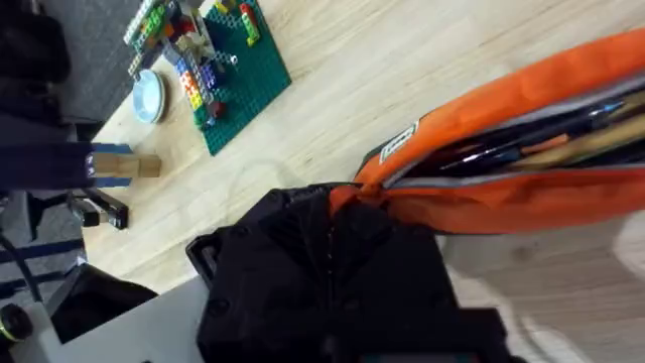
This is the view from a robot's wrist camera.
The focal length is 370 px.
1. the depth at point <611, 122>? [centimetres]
19.4 centimetres
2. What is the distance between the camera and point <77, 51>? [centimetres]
322.2 centimetres
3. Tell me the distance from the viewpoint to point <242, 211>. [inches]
17.7 inches
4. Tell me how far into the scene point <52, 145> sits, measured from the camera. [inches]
21.1 inches
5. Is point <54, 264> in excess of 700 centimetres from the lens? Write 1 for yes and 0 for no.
0
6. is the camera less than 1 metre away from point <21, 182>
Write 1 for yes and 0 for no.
1
